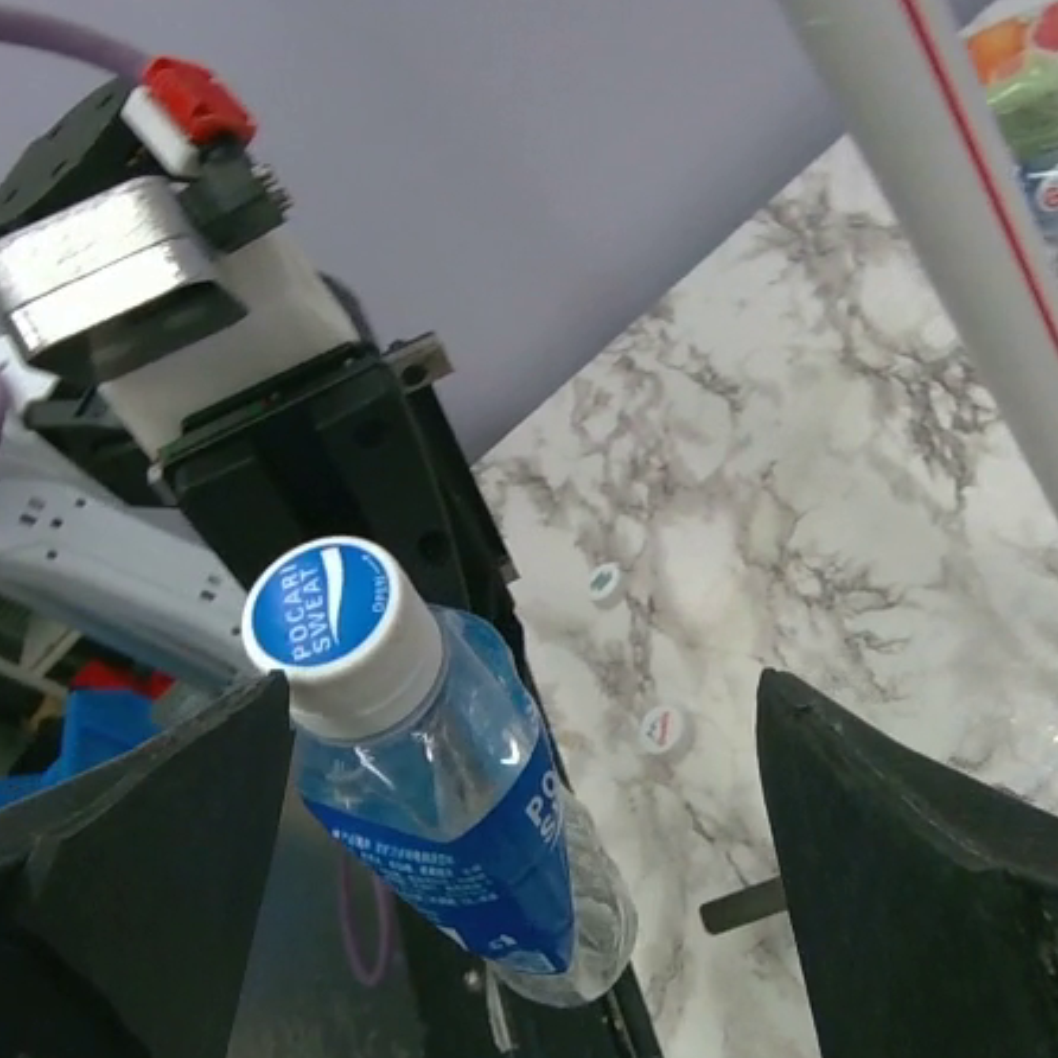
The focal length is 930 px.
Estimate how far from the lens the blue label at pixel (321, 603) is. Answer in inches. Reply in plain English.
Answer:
The camera sees the blue label at pixel (321, 603) at a depth of 6.2 inches.
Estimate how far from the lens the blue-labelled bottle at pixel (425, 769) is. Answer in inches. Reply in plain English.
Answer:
The camera sees the blue-labelled bottle at pixel (425, 769) at a depth of 6.9 inches.
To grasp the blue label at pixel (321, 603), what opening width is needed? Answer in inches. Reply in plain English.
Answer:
The real-world width of the blue label at pixel (321, 603) is close to 0.9 inches.
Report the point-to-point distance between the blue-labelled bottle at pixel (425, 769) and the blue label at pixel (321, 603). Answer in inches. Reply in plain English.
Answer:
The real-world distance between the blue-labelled bottle at pixel (425, 769) and the blue label at pixel (321, 603) is approximately 1.5 inches.
